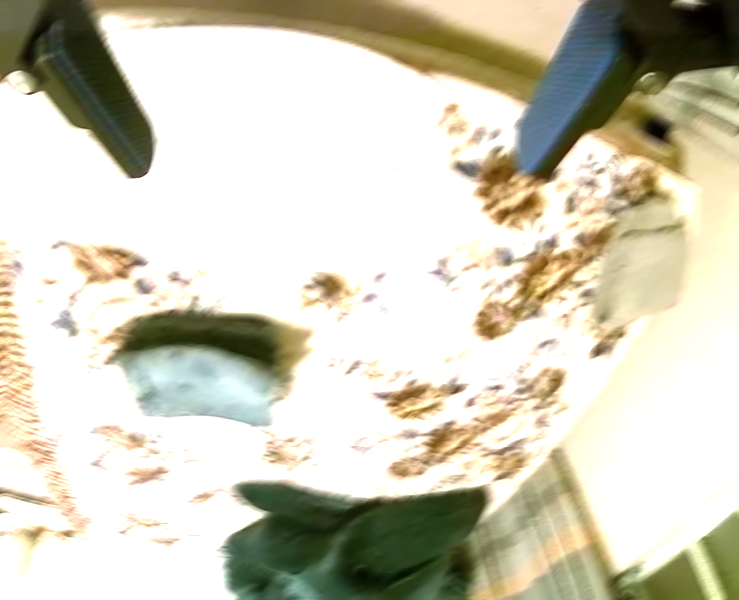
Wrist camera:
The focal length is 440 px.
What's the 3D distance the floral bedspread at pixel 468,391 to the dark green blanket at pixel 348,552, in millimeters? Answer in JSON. {"value_mm": 669}
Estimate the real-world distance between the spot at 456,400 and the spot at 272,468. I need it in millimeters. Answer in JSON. {"value_mm": 569}
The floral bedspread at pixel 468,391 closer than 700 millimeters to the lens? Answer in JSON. {"value": false}
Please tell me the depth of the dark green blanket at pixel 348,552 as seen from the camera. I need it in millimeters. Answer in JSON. {"value_mm": 1248}
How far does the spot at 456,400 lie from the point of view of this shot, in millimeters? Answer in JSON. {"value_mm": 1129}
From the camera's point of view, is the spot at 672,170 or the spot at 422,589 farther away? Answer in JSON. {"value": "spot at 422,589"}
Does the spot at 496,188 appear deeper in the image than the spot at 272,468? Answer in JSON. {"value": false}
